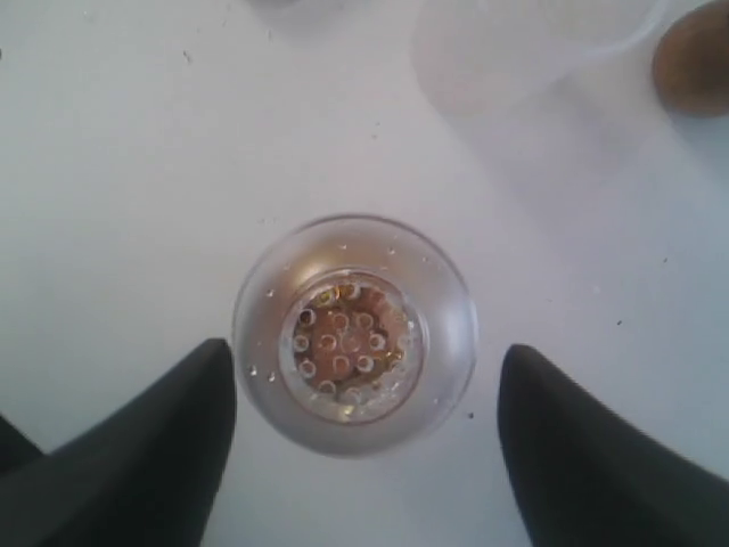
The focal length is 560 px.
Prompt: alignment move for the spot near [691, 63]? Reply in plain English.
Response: Centering the claw on the spot near [691, 63] means moving it 209 millimeters to the right and 58 millimeters up.

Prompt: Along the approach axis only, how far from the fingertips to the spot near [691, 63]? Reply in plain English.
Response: The remaining forward travel before the fingers are even with the spot near [691, 63] is 273 millimeters.

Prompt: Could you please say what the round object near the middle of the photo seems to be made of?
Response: Clear glass or plastic

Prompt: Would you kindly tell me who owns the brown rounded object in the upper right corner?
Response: I can't tell who owns it from the photo.

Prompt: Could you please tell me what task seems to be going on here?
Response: The gripper seems to be lined up to grasp or release a cup on a pale surface.

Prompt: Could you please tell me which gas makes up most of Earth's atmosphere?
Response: Nitrogen

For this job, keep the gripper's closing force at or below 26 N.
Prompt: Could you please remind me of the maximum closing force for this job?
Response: 26 N

